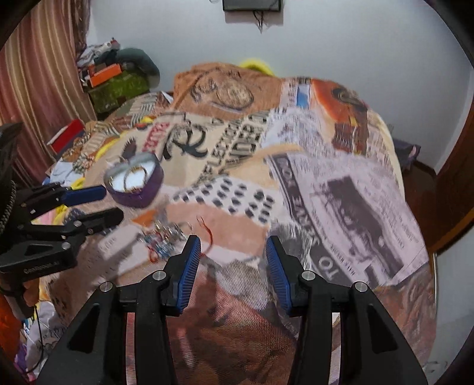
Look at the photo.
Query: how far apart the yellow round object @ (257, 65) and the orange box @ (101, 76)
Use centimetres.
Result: around 124.9 cm
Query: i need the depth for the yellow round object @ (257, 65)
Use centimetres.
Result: around 110.7 cm
